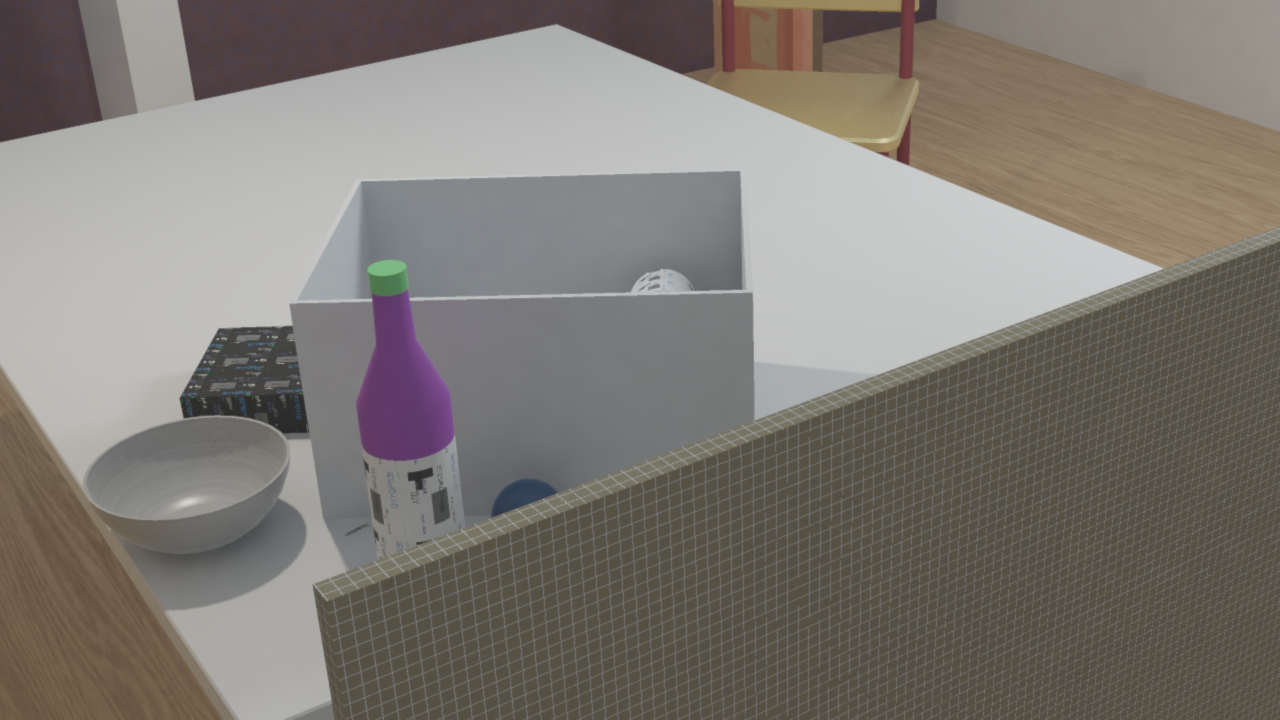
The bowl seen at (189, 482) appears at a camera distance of 1.53 m.
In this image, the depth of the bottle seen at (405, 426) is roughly 1.27 m.
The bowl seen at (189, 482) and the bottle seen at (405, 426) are 0.36 m apart.
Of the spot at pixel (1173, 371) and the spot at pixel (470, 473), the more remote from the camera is the spot at pixel (470, 473).
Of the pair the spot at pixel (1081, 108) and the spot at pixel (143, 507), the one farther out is the spot at pixel (1081, 108).
